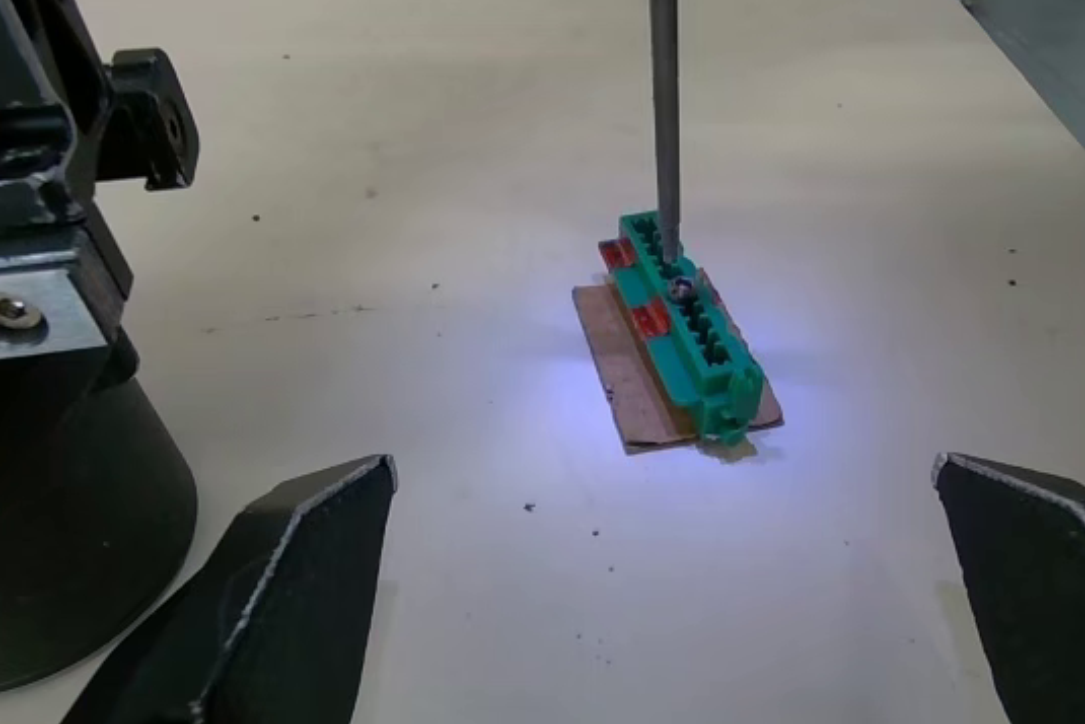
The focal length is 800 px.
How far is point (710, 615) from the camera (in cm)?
11.4
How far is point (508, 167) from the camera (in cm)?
18.9
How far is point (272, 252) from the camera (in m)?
0.17
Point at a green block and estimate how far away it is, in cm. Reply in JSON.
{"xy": [712, 378], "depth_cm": 12.9}
